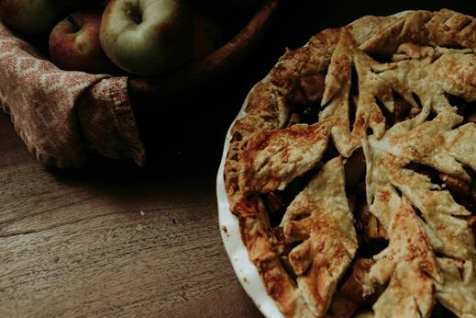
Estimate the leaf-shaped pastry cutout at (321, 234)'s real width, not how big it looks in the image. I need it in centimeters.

5.0 centimeters

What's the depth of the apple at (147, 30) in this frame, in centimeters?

78.9 centimeters

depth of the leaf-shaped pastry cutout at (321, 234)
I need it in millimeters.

738 millimeters

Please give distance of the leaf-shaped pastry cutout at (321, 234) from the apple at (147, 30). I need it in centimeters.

20.1 centimeters

